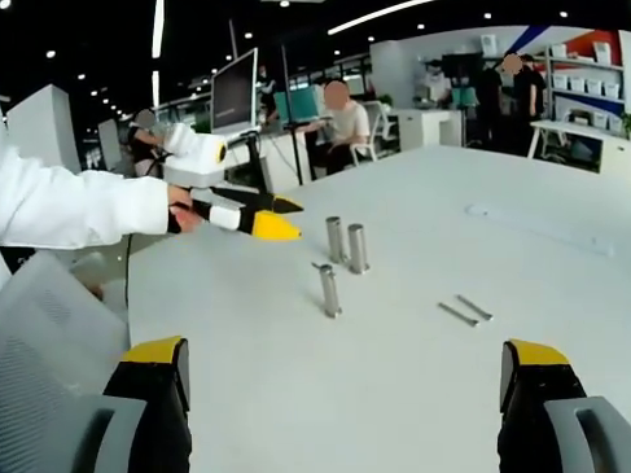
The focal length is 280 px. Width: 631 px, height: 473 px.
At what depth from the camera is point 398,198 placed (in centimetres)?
56.6

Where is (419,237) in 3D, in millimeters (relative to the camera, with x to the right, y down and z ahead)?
(161, 3, 409)

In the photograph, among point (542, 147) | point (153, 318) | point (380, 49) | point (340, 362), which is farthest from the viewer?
point (380, 49)

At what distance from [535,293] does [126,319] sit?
54.4cm

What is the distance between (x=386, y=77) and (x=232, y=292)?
5.798 metres

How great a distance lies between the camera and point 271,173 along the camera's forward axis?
2183 mm

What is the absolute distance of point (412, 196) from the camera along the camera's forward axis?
1.873 ft

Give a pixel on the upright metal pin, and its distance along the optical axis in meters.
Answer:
(328,292), 0.275 meters

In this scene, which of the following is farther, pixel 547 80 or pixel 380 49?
pixel 380 49

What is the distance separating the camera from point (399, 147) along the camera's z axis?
136.96 inches

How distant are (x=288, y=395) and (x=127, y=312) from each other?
300mm

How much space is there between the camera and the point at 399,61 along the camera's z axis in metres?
4.625

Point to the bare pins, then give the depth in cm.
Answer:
[460,315], 25.1 cm

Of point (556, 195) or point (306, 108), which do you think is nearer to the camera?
point (556, 195)

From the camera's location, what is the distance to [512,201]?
467 mm

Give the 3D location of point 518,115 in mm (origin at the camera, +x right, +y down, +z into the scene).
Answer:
(2975, -1745, 2944)

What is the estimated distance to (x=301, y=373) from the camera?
22.9 centimetres

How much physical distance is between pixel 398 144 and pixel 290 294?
141.77 inches

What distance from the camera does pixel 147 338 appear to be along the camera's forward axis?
28.5 cm
